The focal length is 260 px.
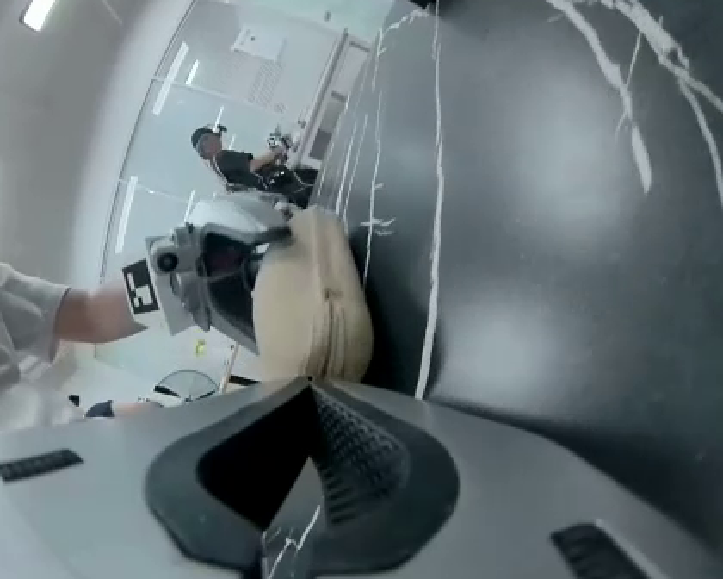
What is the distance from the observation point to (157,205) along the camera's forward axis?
1.991 metres

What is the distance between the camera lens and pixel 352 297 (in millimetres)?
130

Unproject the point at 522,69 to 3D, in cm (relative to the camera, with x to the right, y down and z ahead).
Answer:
(7.1, -8.6, 7.8)

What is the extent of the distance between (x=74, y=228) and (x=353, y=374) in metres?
3.514

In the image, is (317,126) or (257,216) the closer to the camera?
(257,216)

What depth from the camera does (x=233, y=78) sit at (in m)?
1.803

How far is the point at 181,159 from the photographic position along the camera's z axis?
6.323 ft

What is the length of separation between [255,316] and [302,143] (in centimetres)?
158.7

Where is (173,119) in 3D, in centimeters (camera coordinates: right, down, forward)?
(-178.4, -162.1, 176.0)

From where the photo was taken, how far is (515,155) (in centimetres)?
8.2

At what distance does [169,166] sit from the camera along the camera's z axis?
190.9 centimetres

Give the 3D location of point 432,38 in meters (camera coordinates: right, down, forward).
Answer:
(0.067, -0.196, 0.153)

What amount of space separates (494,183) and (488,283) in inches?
1.50

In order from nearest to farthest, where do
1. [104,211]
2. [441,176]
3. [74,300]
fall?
[441,176] < [74,300] < [104,211]

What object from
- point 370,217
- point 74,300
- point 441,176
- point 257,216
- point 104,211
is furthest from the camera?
point 104,211

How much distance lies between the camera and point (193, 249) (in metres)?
0.191

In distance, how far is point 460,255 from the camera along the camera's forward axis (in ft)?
0.333

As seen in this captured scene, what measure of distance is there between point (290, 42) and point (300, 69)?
335 millimetres

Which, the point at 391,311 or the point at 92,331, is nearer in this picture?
the point at 391,311

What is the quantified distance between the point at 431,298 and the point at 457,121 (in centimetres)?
9.2

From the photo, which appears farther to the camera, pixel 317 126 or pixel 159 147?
pixel 159 147

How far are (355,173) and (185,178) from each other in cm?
260.0

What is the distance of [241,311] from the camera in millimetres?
200
